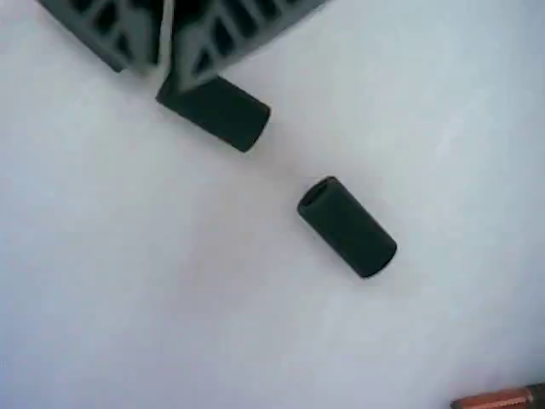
Query: How far does the camera sit from the spot at pixel 456,395 (centimetres)? A rough figure will do.
Result: I'd say 25 cm.
Query: Guess how far the spot at pixel 459,390 is from the lens. Report lengths in centimetres. A rough figure will do.
Result: Maybe 25 cm.
Query: How far off is the spot at pixel 462,389 from whoever took this picture (centimetres)? A rough figure will do.
Result: Roughly 25 cm from the viewpoint.
